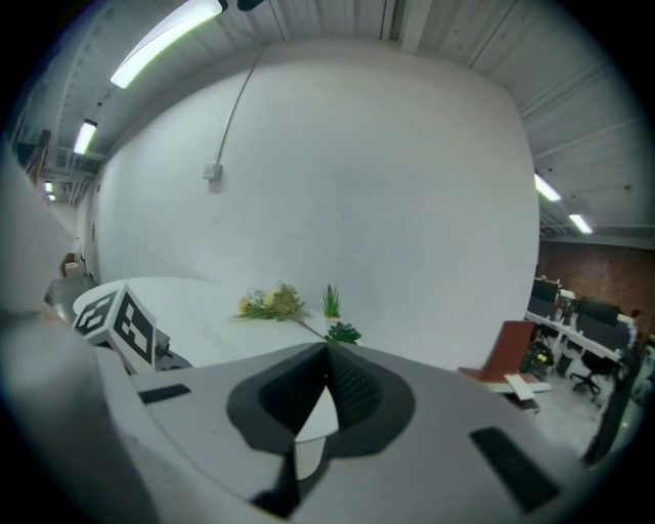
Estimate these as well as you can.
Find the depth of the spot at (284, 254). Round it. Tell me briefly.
Maybe 66 cm.
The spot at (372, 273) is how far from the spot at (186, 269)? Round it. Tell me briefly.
About 103 cm.
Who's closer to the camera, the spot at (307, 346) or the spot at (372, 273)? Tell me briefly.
The spot at (307, 346) is the nearer one.
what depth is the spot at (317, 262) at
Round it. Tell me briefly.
It's about 65 cm away.
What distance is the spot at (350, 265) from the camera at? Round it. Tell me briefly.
Estimated at 64 cm.
